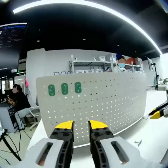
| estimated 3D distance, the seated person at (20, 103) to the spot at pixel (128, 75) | 209 centimeters |
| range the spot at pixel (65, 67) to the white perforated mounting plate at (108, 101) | 264 centimeters |
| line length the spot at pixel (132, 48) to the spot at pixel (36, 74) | 450 centimeters |
